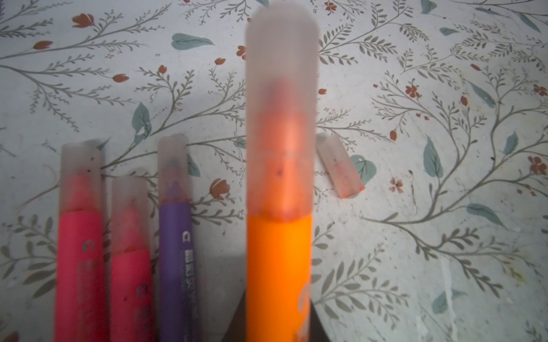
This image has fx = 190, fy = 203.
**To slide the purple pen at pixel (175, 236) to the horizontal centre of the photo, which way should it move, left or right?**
right

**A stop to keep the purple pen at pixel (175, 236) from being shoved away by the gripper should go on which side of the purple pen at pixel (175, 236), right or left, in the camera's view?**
left

